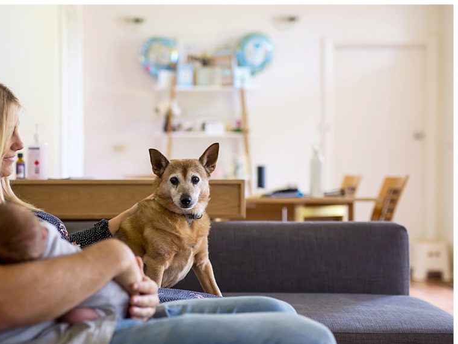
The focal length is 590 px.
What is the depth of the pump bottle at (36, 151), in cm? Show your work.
Opposite edges: (36, 124), (36, 179)
True size ≈ 22.8 cm
Size in pixels = 179 - 124 = 55 px
Depth = focal length · true size / size in pixels = 590 · 22.8 / 55 = 244.6 cm
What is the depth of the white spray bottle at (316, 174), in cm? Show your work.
Opposite edges: (316, 146), (316, 196)
True size ≈ 31.8 cm
Size in pixels = 196 - 146 = 50 px
Depth = focal length · true size / size in pixels = 590 · 31.8 / 50 = 375.2 cm
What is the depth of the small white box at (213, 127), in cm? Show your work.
Opposite edges: (203, 127), (225, 127)
True size ≈ 22.4 cm
Size in pixels = 225 - 203 = 22 px
Depth = focal length · true size / size in pixels = 590 · 22.4 / 22 = 600.7 cm
